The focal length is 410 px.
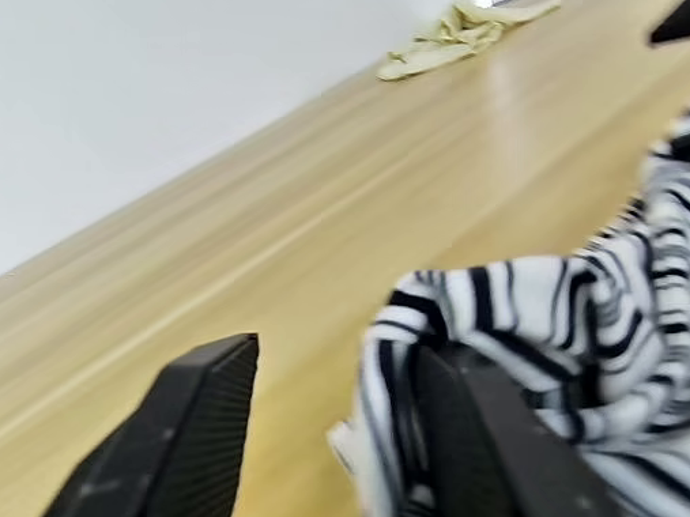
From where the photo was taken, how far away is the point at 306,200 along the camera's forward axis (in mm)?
362

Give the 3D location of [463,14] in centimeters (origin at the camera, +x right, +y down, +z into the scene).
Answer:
(16.8, -34.6, 63.0)

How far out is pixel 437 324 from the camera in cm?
9.7

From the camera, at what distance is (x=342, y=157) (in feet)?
1.388

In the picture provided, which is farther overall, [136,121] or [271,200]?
[136,121]

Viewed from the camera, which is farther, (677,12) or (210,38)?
(210,38)

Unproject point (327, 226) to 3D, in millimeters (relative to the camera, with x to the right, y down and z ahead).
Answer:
(-13, -23, 305)

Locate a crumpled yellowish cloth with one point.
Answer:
(466, 31)

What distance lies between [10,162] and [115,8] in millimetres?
212

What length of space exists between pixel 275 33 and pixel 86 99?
0.265 metres

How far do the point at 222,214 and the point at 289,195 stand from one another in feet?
0.257

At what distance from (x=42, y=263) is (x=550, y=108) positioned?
567mm

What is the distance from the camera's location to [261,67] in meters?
0.601

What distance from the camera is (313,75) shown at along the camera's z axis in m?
0.644

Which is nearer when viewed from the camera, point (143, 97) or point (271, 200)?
point (271, 200)

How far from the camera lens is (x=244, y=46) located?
1.909 feet

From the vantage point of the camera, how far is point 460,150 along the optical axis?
33.2cm

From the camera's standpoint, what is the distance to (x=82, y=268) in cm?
43.5
